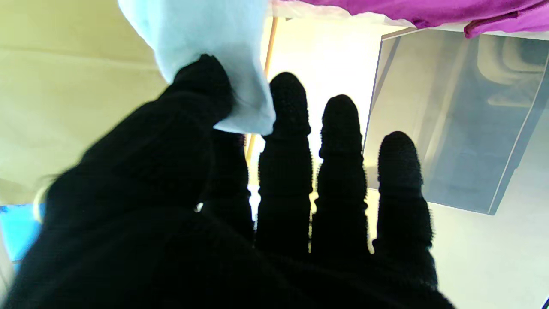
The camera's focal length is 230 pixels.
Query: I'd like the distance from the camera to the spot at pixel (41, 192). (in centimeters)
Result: 23.5 cm
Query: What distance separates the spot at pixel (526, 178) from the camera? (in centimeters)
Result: 50.2 cm
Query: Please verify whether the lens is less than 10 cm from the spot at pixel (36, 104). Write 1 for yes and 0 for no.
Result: 0
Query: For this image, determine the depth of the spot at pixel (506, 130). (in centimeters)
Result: 49.2 cm
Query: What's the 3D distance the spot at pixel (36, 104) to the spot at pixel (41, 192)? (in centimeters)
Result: 9.1 cm
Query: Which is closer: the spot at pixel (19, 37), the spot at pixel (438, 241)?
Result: The spot at pixel (19, 37)
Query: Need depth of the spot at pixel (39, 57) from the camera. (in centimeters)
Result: 19.4 cm
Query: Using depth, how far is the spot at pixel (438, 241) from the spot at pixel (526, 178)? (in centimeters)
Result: 24.0 cm
